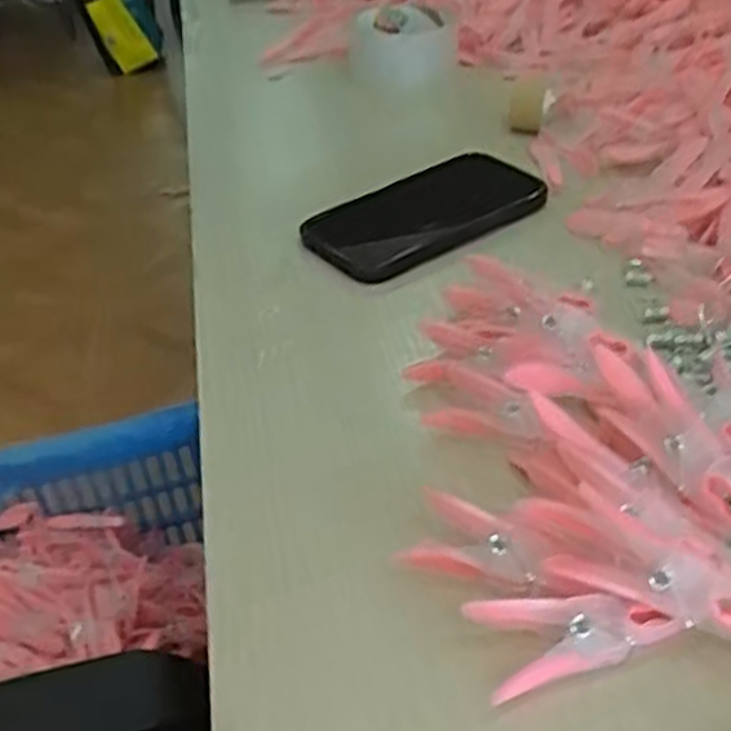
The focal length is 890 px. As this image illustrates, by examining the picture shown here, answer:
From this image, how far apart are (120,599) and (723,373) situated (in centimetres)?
61.5

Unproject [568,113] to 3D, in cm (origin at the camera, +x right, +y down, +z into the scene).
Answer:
(16.0, -19.8, 68.7)

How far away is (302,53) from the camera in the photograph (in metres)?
0.857

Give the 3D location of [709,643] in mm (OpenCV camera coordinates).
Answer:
(119, 96, 300)

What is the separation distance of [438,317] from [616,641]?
19.9 centimetres

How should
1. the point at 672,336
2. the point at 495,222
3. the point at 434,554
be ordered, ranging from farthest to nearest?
the point at 495,222 → the point at 672,336 → the point at 434,554

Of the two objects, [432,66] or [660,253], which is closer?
[660,253]

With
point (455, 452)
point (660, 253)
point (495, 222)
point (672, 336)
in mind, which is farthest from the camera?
point (495, 222)

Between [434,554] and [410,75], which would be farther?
[410,75]

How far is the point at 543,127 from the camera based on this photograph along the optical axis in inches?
25.77

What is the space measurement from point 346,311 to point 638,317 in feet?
0.518

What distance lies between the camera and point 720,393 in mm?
372

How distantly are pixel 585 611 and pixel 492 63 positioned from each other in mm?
613

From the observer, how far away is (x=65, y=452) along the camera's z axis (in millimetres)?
902

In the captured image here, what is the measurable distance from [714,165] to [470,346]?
234 mm

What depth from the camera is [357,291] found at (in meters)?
0.500

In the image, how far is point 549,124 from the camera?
0.660 meters

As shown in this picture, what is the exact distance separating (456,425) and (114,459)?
0.616 metres

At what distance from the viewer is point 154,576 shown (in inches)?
33.60

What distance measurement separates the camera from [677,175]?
552 millimetres

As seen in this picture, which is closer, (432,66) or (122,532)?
(432,66)

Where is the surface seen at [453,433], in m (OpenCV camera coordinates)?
(0.040, 0.030, 0.393)

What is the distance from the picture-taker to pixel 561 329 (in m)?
0.417
